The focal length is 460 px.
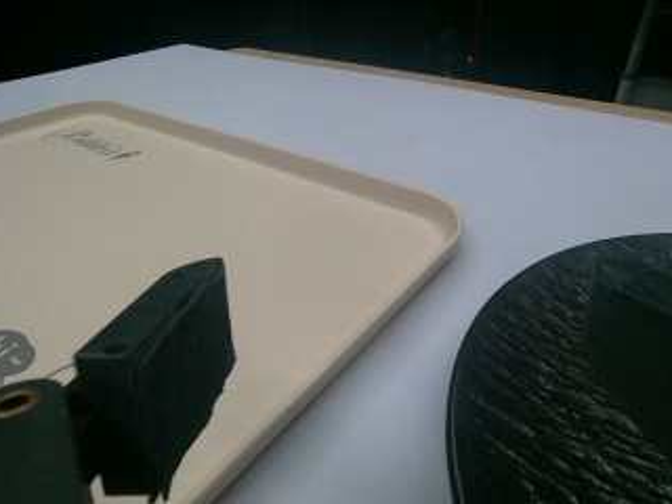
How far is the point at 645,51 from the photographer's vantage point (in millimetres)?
1304

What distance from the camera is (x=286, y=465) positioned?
0.451ft

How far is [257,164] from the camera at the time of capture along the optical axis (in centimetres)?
30.8

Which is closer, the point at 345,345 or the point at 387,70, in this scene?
the point at 345,345

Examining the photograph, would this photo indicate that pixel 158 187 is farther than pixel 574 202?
Yes

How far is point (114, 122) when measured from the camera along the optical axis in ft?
1.303

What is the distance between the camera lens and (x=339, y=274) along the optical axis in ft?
0.675

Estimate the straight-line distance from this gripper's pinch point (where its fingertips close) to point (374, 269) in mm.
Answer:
94

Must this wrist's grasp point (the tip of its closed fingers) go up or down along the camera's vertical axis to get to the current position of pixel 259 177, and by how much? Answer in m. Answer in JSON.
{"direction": "up", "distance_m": 0.054}

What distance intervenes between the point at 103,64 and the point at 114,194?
395 mm

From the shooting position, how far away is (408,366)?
165mm

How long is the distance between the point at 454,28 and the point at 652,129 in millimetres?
1542

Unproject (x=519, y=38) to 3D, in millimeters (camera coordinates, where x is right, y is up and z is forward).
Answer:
(635, 736, 1531)

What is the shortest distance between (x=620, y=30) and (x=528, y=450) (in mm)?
1615

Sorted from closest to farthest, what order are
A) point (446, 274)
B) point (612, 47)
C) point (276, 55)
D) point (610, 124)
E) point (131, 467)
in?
point (131, 467), point (446, 274), point (610, 124), point (276, 55), point (612, 47)

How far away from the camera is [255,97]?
44.4cm

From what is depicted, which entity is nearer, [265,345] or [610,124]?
[265,345]

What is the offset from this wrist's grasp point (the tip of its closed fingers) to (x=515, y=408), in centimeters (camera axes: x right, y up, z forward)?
(3.5, -3.8, 1.4)

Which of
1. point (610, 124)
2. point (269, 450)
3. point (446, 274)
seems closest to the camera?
point (269, 450)

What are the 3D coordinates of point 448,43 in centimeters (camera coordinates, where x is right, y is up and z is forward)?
(42.9, 79.6, 171.0)

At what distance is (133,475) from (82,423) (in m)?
0.011

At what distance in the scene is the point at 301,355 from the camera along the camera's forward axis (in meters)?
0.166

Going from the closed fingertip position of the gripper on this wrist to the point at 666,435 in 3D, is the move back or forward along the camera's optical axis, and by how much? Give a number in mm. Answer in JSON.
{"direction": "back", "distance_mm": 45}

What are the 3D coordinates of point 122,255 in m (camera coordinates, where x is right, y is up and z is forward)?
(-0.104, -0.002, 0.230)

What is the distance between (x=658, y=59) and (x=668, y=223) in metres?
1.436

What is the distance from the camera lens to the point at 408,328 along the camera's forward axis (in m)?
0.180

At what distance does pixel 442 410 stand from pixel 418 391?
0.010 metres
